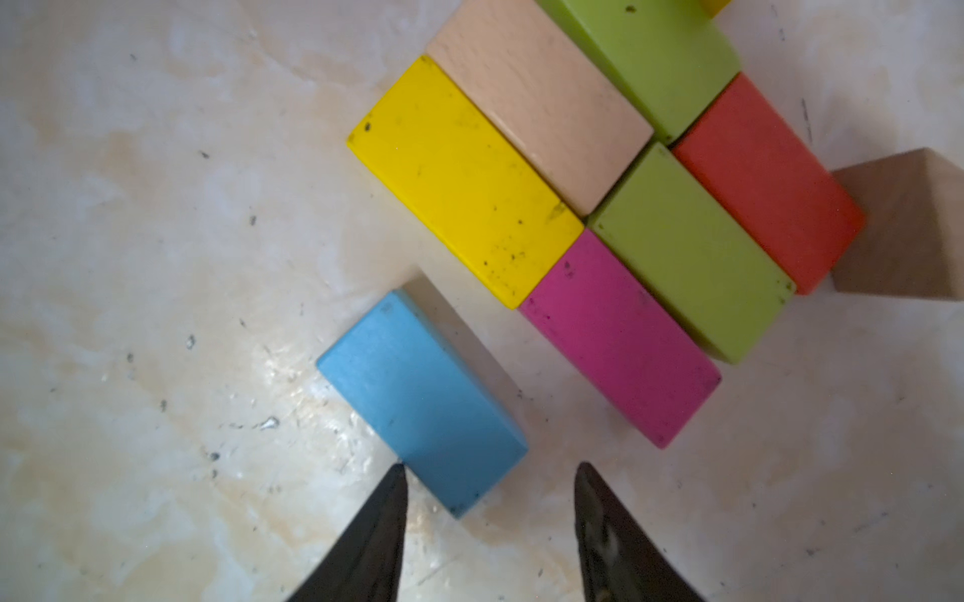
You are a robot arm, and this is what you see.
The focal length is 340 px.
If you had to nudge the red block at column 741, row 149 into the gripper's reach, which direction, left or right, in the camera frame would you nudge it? Left
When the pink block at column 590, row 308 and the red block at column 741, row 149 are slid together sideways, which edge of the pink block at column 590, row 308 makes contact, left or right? Right
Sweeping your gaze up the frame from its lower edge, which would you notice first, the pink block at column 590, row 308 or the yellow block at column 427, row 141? The pink block
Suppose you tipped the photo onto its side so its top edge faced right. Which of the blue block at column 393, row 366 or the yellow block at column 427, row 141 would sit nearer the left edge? The blue block
